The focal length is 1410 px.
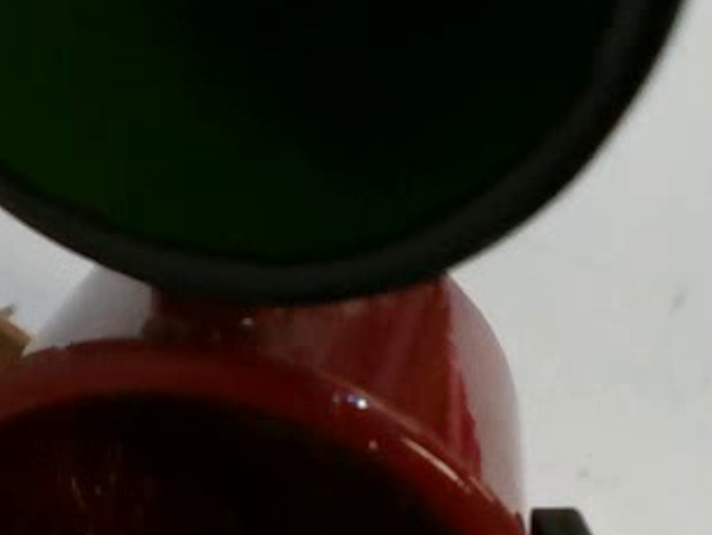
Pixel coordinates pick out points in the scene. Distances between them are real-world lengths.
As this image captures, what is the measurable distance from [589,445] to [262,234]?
287mm

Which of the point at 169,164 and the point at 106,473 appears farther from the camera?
the point at 106,473

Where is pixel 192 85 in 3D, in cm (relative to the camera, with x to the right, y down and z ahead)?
(-1.7, -1.9, 14.6)

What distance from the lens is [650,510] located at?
1.299 feet

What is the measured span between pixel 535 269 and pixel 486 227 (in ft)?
1.080

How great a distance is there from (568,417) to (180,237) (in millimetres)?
292

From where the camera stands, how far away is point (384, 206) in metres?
0.131

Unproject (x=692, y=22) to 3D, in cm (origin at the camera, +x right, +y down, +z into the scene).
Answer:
(13.2, -9.6, 57.8)

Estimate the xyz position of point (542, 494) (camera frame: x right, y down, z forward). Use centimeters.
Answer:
(5.1, 6.2, 38.8)

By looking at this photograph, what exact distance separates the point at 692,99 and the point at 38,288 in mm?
273

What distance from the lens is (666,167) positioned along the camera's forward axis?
0.506 meters

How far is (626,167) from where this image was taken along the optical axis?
0.499 m

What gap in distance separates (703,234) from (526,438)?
4.94 inches

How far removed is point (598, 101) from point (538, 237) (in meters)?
0.349

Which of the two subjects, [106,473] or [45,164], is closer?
[45,164]

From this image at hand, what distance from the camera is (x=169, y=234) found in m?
0.132

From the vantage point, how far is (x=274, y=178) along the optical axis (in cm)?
13.8

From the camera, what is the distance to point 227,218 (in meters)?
0.135

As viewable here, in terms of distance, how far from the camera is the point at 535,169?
0.119m

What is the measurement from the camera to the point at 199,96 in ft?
0.477
